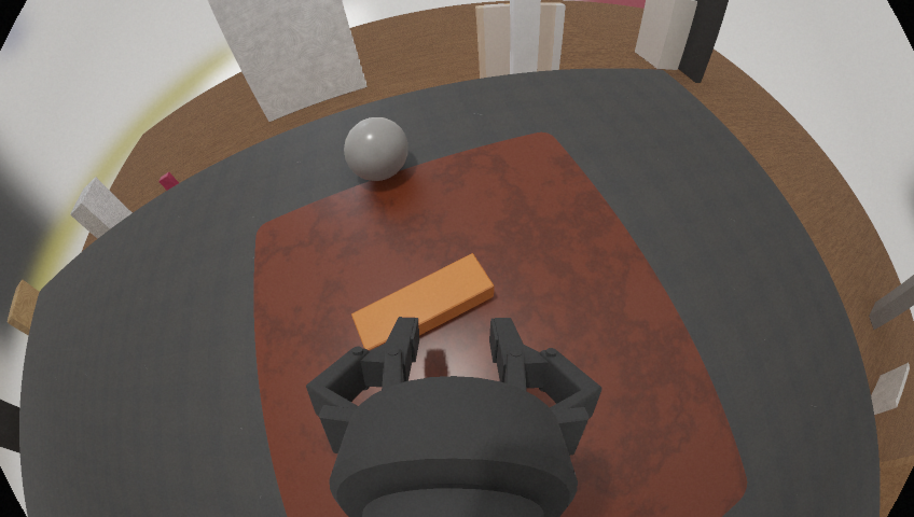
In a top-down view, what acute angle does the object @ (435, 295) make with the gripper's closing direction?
Approx. 28 deg
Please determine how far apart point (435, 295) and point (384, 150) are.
Approx. 124 mm
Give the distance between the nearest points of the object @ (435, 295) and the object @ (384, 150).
Approx. 102 mm
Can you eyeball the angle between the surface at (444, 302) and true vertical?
Approx. 90 deg
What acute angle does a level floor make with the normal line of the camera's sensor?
Approx. 60 deg
